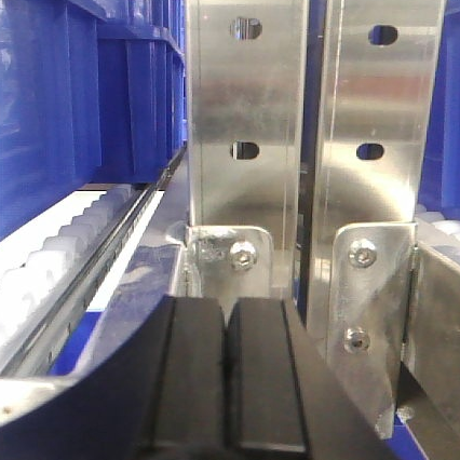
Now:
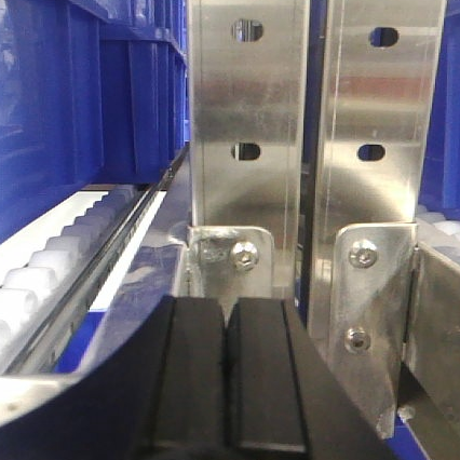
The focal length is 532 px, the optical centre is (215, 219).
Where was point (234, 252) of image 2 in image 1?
[233, 251]
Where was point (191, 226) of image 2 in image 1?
[189, 225]
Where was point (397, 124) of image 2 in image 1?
[396, 123]
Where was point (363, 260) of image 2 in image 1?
[362, 260]
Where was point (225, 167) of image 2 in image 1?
[223, 167]
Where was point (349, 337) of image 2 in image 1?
[348, 337]
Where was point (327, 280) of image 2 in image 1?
[326, 280]
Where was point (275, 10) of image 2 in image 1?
[274, 9]
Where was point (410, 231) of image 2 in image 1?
[409, 231]
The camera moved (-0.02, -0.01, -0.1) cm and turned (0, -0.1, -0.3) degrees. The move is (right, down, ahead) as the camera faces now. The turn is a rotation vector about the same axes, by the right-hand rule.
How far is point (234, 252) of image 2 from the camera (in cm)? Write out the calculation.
Same point in image 1: (233, 251)
Lens distortion: small
With the camera's turn undone = (233, 251) rotated by (0, 0.1, 0.3) degrees = (234, 251)
Parallax in y = 251 - 252 = -1 px, too small to triangulate
Estimated depth ≈ 23.5 cm
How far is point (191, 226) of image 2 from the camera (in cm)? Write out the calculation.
Same point in image 1: (189, 225)
Lens distortion: small
With the camera's turn undone = (189, 225) rotated by (0, 0.1, 0.3) degrees = (190, 225)
Parallax in x = 190 - 191 = -1 px, too small to triangulate
Estimated depth ≈ 23.2 cm
